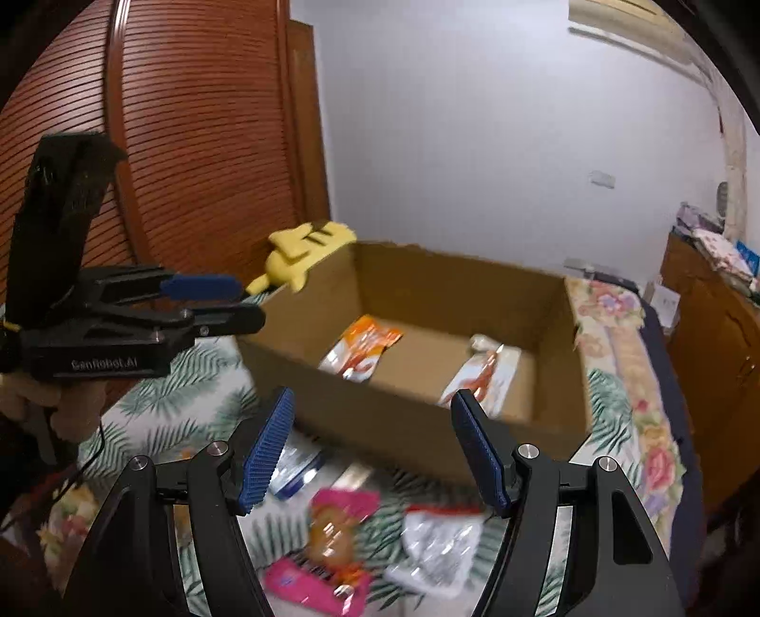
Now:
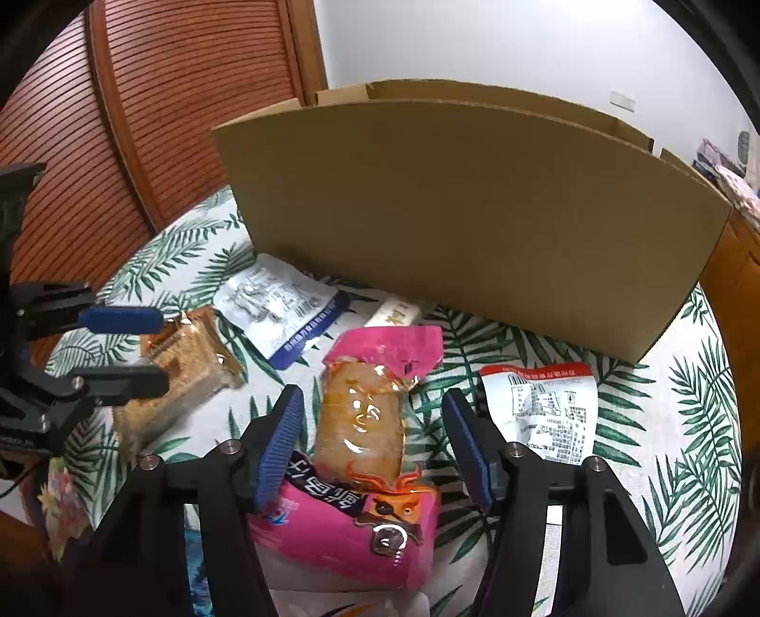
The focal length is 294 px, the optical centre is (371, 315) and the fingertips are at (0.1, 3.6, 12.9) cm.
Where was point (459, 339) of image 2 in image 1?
[396, 487]
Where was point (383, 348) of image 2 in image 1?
[343, 500]
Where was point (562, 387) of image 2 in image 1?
[457, 522]
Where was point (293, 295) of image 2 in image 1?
[292, 448]
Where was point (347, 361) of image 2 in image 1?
[324, 507]
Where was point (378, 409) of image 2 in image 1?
[341, 533]
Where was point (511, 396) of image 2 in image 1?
[420, 527]
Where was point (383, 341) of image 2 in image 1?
[343, 496]
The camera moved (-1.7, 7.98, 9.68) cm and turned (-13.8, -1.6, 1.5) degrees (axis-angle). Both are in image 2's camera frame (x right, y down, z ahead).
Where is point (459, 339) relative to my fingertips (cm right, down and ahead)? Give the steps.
Same point in image 1: (396, 487)
Lens distortion: too large to triangulate
Estimated depth ≈ 15.8 cm
Right of the camera ≈ 4.9 cm
Down from the camera ≈ 1.3 cm
Offset = (right, down, depth) − fingertips = (4.9, 1.3, 15.8) − (0.1, 3.6, 12.9) = (4.8, -2.3, 2.9) cm
Would closing now pinch that exact spot? no
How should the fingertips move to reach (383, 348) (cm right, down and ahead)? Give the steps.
Same point in image 1: (343, 500)
Lens distortion: too large to triangulate
Estimated depth ≈ 13.3 cm
Right of the camera = (x − centre x) × depth ÷ focal length = (383 − 371) × 13.3 ÷ 294 = 0.5 cm
Down from the camera = (y − centre y) × depth ÷ focal length = (348 − 315) × 13.3 ÷ 294 = 1.5 cm
Offset = (right, down, depth) − fingertips = (0.5, 1.5, 13.3) − (0.1, 3.6, 12.9) = (0.4, -2.1, 0.4) cm
Would closing now pinch that exact spot? no
